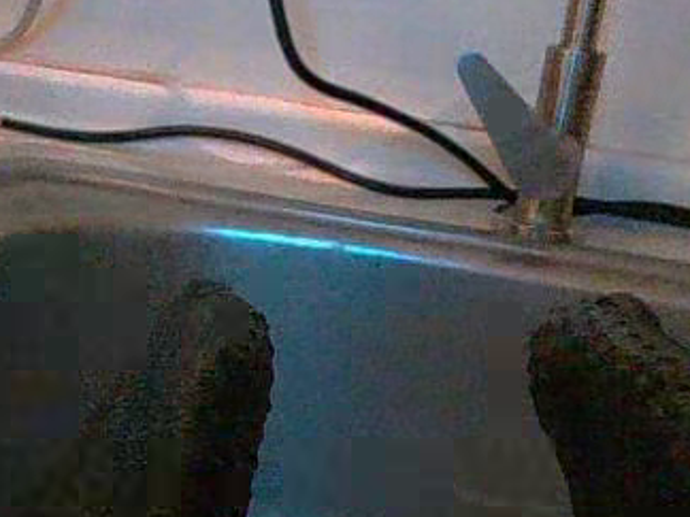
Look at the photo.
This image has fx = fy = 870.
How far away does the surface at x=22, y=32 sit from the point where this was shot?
46.3 centimeters
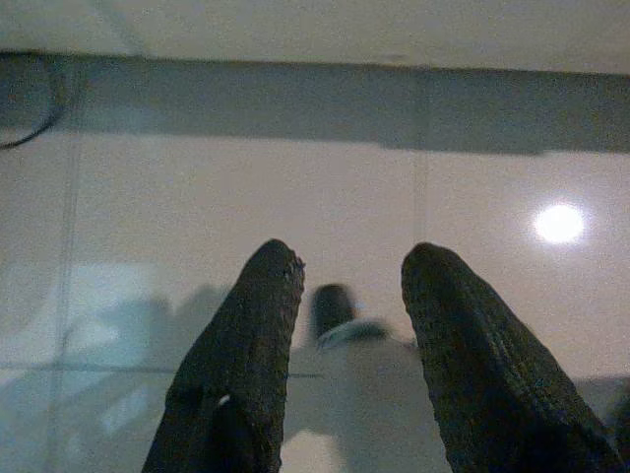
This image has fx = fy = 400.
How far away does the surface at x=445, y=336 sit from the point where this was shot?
7.5 centimeters
